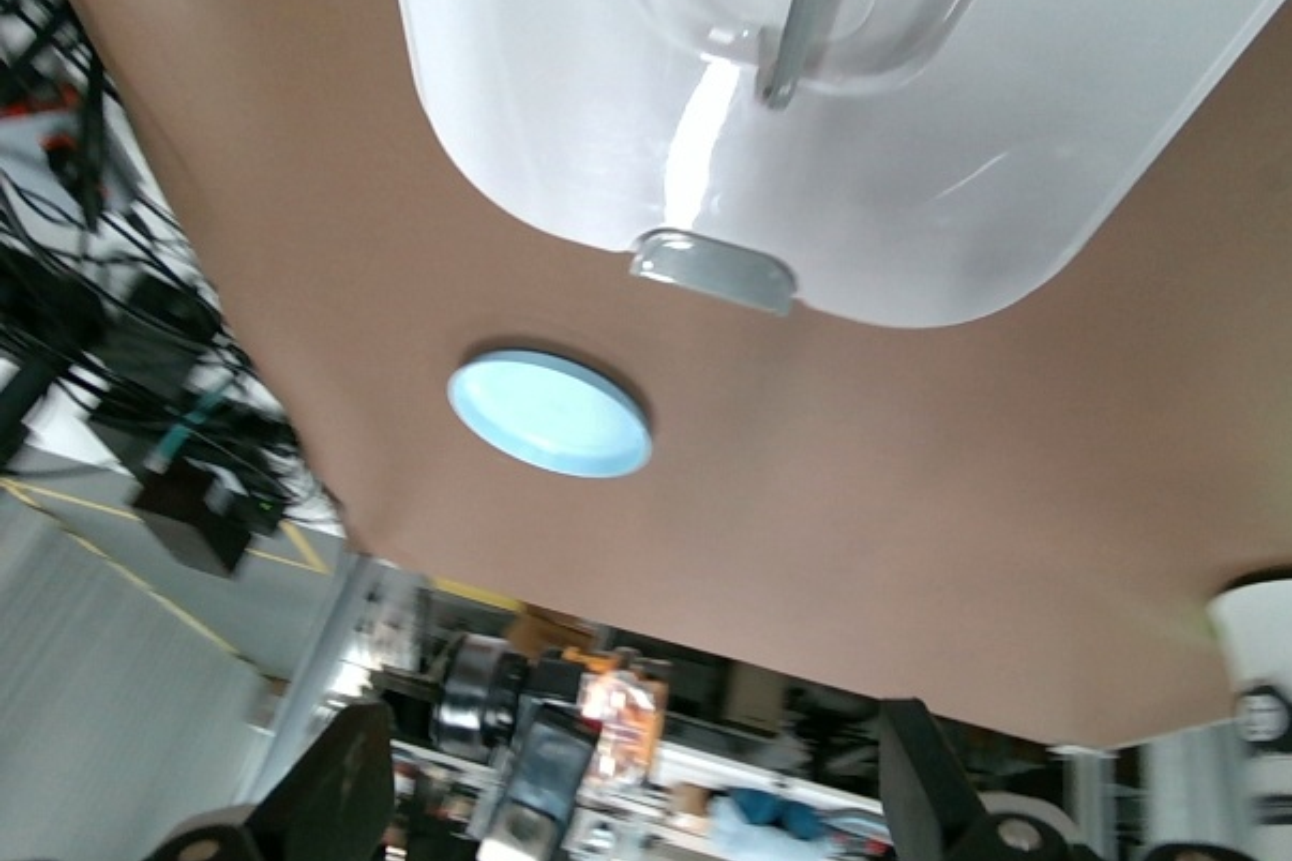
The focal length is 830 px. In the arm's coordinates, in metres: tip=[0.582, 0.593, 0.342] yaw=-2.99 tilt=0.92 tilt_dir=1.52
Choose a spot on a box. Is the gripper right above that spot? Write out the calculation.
Box: pixel (855, 155)
Going straight down, the gripper lands at: (804, 118)
Gap right in the image ≈ 0.018 m
Gap up in the image ≈ -0.011 m
Image right, in the arm's axes = (cos(yaw), sin(yaw)) = (cos(-2.99), sin(-2.99)) = (-0.989, -0.151)
Image up, in the arm's axes = (-sin(yaw), cos(yaw)) = (0.151, -0.989)
Move = gap right × image right + gap up × image up = 0.018 × (-0.989, -0.151) + (-0.011) × (0.151, -0.989) = (-0.019, 0.008) m
Target = tip + move = (0.582, 0.593) + (-0.019, 0.008) = (0.563, 0.601) m
Distance to move = √((-0.019)² + 0.008²) = 0.021 m
Lined up (within 0.02 m)? 0.021 ≥ 0.02, so no
